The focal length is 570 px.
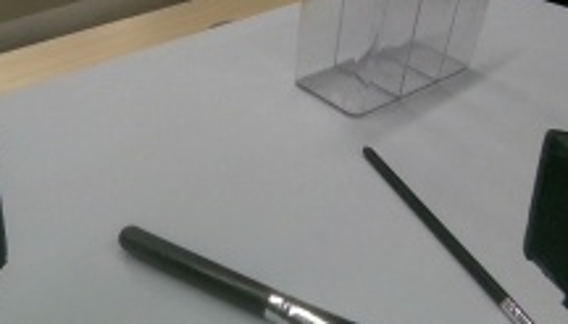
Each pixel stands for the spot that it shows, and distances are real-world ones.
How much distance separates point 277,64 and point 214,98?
2.68 inches

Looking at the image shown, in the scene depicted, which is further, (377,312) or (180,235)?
(180,235)

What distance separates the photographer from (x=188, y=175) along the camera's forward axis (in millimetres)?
304

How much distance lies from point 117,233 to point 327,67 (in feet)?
0.572

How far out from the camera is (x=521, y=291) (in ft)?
0.872

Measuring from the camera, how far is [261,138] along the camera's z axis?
1.109 feet

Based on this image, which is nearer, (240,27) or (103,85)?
(103,85)

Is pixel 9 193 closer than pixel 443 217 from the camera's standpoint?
Yes

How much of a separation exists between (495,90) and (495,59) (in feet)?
0.169

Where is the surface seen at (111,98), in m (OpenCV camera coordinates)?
(-0.111, -0.041, 0.357)

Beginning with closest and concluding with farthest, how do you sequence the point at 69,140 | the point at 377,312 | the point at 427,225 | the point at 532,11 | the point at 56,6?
the point at 377,312
the point at 427,225
the point at 69,140
the point at 532,11
the point at 56,6

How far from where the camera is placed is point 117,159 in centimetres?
30.8

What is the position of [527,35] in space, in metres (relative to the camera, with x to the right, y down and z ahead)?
(0.198, -0.105, 0.491)

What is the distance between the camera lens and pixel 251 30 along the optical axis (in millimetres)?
458

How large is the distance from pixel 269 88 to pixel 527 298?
199 mm

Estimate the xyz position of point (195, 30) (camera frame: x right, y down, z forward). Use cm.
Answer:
(-8.0, -11.9, 50.3)

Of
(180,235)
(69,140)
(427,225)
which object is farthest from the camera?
(69,140)

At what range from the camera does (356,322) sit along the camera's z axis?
23.1cm

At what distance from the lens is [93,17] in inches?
67.59

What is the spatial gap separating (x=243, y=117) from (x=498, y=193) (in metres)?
0.148

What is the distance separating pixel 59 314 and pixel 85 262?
0.094 feet

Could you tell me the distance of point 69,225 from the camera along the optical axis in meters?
0.265

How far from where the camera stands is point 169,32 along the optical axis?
1.627ft
